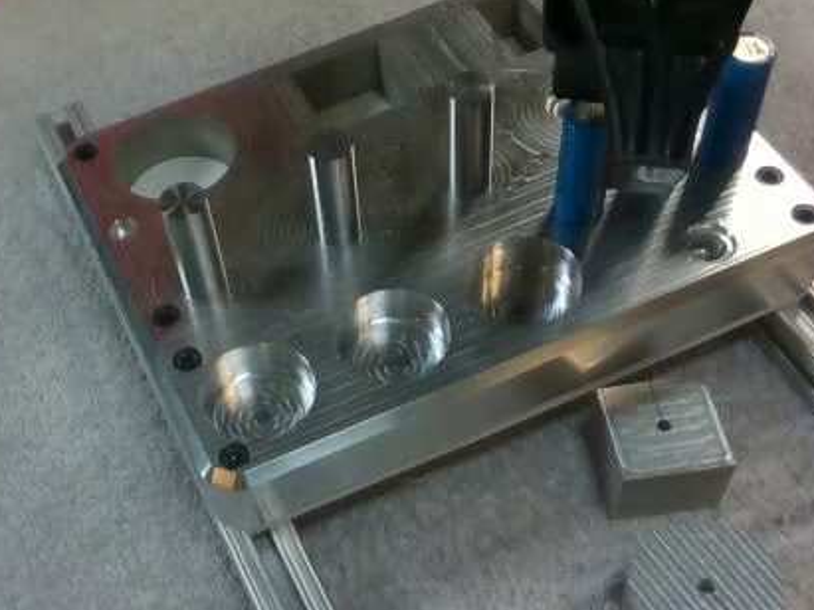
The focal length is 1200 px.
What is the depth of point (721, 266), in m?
0.425
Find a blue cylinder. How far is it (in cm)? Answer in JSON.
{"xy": [735, 100], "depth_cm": 42.4}
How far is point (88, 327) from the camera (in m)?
0.512
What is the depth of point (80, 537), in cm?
45.7
